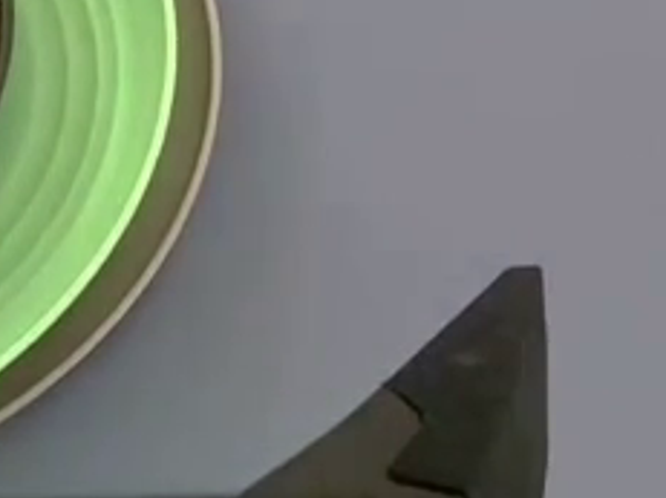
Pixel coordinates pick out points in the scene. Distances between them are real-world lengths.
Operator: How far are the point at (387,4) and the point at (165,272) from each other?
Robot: Approx. 13.0 cm
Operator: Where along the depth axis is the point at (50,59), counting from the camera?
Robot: Approx. 31.2 cm
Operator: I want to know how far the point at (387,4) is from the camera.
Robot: Approx. 36.2 cm
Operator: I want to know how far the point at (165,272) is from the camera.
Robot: Approx. 32.6 cm
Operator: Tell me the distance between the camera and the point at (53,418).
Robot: Approx. 31.0 cm
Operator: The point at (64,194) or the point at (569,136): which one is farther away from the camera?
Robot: The point at (569,136)
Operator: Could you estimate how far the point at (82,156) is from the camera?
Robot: Approx. 30.5 cm
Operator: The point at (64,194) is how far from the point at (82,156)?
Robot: Approx. 1.3 cm
